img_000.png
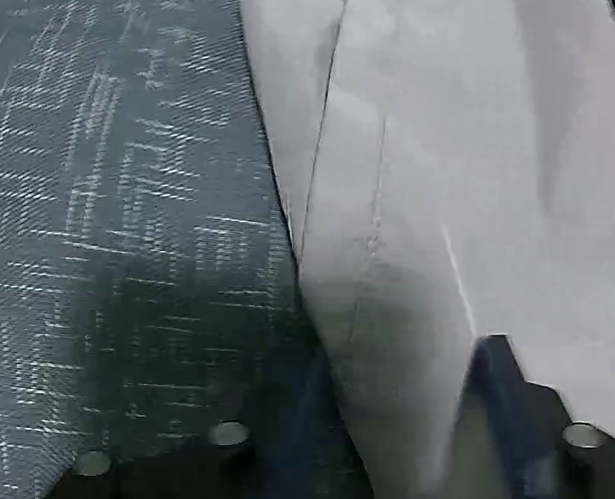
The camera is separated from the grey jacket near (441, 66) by 4.8 inches.
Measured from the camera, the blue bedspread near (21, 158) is 4.0 inches away.
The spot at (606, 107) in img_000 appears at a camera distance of 4.9 inches.
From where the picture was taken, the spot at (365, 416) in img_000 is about 4.2 inches away.
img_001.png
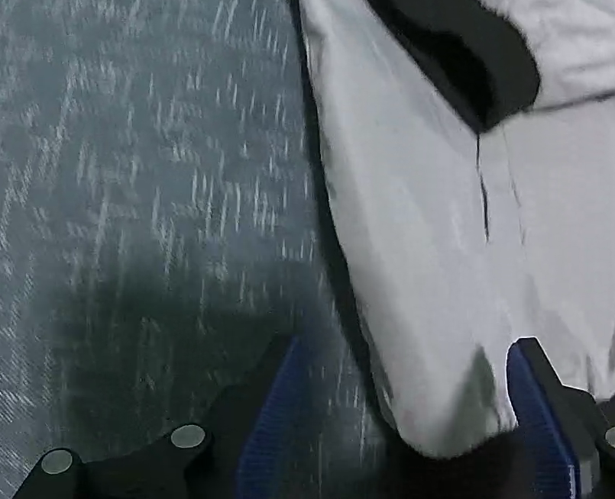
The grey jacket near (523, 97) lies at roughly 7.5 inches from the camera.
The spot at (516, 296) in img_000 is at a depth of 4.3 inches.
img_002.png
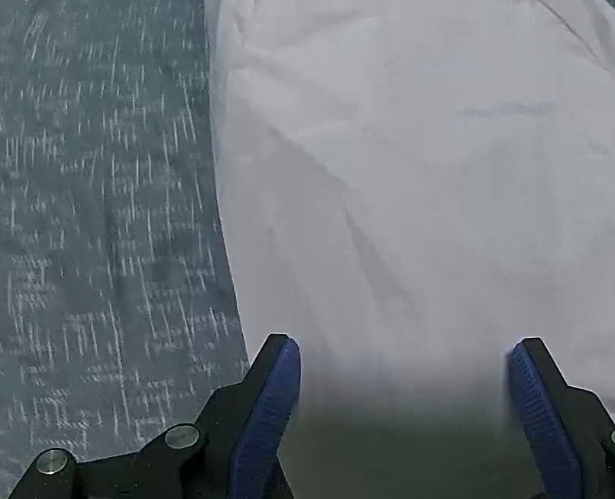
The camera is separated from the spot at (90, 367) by 5.7 inches.
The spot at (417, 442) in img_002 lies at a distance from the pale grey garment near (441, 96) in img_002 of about 4.6 inches.
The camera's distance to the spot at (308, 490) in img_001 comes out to 6.4 inches.
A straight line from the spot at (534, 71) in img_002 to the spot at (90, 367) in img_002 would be 7.9 inches long.
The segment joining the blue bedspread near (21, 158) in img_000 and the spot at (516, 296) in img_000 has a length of 5.1 inches.
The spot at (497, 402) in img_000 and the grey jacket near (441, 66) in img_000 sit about 3.6 inches from each other.
